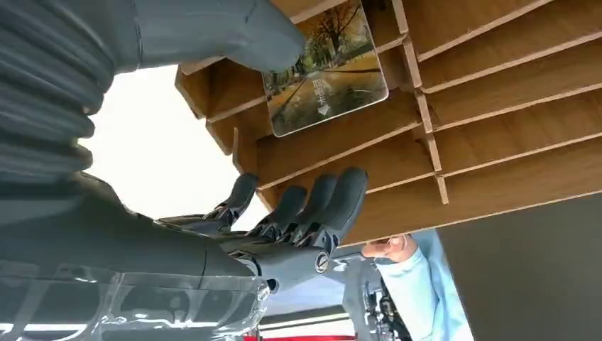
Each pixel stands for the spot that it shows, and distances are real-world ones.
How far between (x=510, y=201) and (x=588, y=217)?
13.1 centimetres

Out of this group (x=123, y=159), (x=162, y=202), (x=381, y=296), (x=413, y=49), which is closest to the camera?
(x=413, y=49)

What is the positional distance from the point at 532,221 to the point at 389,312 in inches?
79.30

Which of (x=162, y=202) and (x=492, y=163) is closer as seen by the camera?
(x=492, y=163)

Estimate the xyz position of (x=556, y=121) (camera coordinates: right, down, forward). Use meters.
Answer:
(0.130, -0.026, 0.155)

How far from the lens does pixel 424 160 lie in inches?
6.90

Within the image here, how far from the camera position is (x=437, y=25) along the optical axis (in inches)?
5.27

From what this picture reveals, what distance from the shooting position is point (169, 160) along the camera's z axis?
1.131 feet

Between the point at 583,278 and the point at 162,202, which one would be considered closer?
the point at 583,278

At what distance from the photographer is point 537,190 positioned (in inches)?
6.59

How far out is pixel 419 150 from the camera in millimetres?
180

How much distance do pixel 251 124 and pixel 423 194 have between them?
4.59 inches

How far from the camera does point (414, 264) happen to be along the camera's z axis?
2.483 ft

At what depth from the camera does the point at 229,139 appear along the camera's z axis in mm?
177

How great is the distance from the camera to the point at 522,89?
143 mm

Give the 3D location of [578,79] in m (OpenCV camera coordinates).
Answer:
(0.123, -0.041, 0.135)

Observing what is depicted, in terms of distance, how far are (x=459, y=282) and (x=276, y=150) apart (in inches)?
7.09

